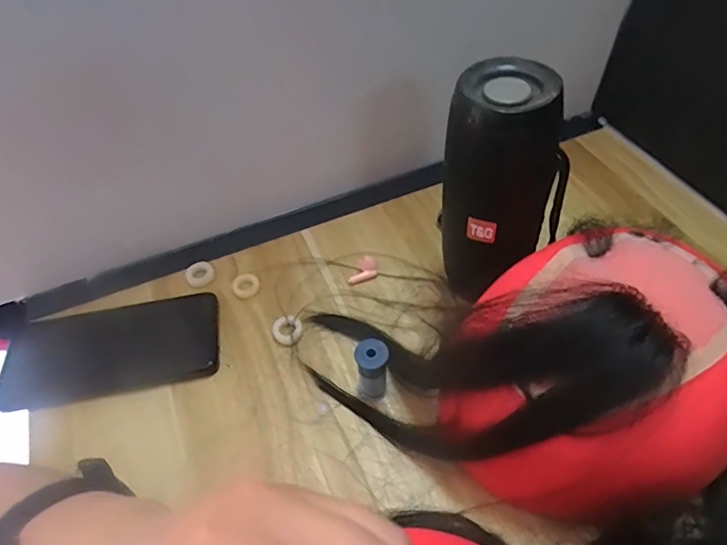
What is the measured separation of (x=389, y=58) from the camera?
0.407m

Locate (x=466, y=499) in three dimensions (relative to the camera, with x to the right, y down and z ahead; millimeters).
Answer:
(65, 143, 318)

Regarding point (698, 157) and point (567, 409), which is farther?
point (698, 157)

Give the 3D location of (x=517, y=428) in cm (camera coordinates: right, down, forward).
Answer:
(8.1, 8.3, 26.7)

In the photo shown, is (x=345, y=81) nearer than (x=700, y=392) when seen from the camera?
No

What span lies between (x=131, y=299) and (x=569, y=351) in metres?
0.350

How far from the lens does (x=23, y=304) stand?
453 millimetres

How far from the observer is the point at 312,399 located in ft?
1.207

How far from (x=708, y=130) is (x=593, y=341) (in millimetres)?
465

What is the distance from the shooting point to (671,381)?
0.241m

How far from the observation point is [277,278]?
0.445 metres

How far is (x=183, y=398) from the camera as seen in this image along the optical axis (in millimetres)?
374

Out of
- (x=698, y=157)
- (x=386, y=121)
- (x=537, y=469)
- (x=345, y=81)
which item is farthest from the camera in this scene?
(x=698, y=157)

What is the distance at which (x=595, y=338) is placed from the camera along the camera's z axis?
0.247 metres

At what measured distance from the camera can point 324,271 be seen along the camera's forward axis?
44.4cm

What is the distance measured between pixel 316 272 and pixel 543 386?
23.7 centimetres

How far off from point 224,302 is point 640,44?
502 mm

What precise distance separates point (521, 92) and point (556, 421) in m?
0.185

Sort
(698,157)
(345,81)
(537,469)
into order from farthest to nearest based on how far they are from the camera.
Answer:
(698,157), (345,81), (537,469)

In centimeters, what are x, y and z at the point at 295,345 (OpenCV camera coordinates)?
(-5.3, 5.7, 39.5)

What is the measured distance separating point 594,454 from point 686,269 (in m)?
0.113

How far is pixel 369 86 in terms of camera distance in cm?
41.9

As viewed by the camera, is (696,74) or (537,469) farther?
(696,74)
